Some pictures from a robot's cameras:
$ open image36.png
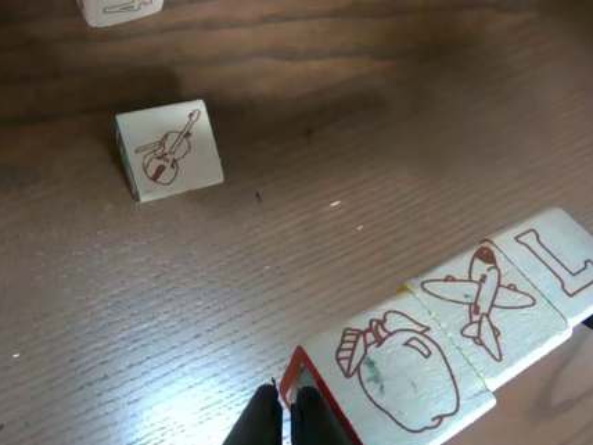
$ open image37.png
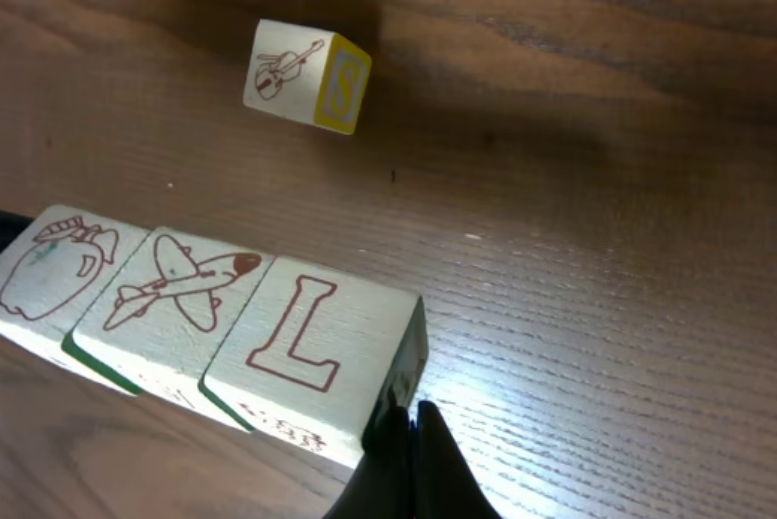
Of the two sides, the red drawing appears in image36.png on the right.
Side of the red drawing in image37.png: left.
